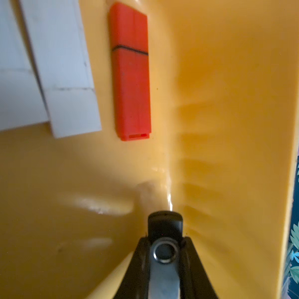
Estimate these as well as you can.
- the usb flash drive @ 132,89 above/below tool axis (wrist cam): up by 7.5 cm
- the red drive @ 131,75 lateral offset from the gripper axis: left by 1.8 cm
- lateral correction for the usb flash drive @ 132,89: left
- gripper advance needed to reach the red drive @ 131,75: 2.4 cm
